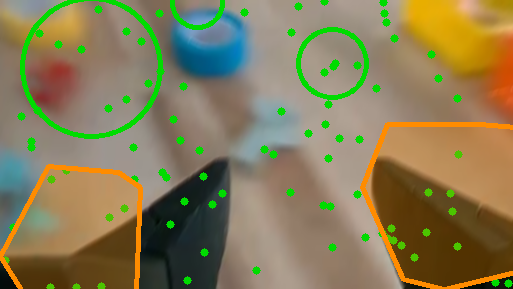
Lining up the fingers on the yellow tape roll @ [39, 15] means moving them 20.8 cm left and 1.9 cm up.
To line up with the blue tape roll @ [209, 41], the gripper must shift left.
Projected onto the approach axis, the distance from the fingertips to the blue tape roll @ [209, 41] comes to 21.9 cm.
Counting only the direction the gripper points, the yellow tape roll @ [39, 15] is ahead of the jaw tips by 22.6 cm.
